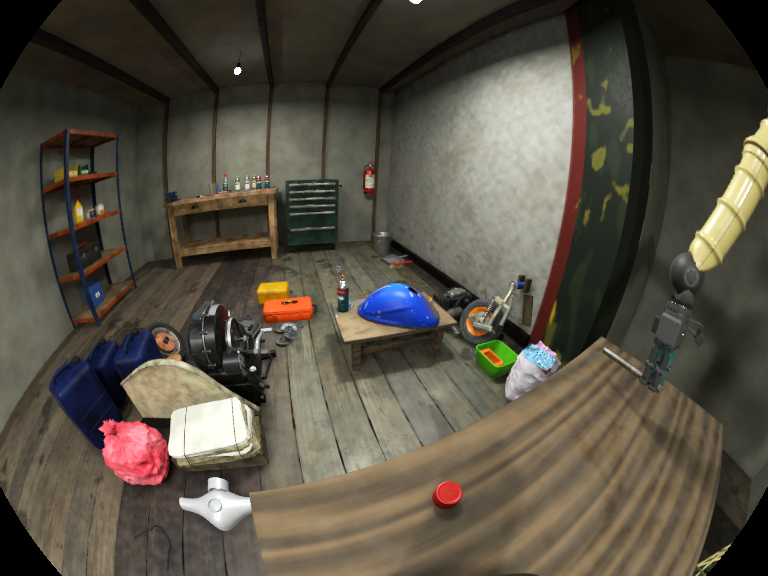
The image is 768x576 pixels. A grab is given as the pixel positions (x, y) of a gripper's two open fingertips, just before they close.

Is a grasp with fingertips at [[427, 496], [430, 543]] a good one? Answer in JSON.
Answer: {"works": false, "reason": "finger_hits_object"}

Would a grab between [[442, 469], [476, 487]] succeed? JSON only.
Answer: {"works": false, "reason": "misses"}

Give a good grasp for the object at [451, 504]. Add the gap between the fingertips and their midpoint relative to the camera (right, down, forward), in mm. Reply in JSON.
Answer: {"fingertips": [[428, 487], [464, 507]], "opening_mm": 60, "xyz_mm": [86, 289, 271]}

